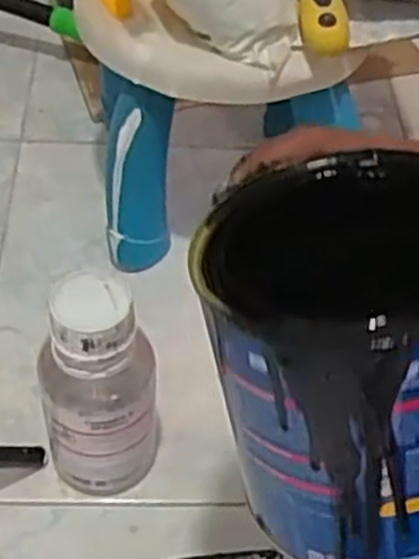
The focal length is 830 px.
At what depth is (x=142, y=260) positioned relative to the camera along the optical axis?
2.337ft

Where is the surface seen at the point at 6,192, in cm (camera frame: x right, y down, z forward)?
(-18.7, -7.9, 76.2)

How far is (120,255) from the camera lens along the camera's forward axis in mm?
701

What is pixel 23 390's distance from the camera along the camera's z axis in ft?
2.050

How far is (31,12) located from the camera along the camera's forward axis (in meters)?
0.879

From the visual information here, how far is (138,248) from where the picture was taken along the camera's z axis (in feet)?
2.298

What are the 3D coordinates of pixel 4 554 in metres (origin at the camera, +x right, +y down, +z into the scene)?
(-0.137, 0.184, 0.542)

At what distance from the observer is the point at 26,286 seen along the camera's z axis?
2.308 ft

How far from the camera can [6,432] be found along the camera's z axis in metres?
0.599

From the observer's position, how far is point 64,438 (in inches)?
20.59

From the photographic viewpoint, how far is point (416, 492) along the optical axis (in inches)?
10.96

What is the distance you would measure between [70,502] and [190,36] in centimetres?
33.5

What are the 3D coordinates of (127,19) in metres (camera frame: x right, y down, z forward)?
(-0.059, -0.187, 0.606)

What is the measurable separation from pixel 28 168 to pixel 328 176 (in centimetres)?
52.9
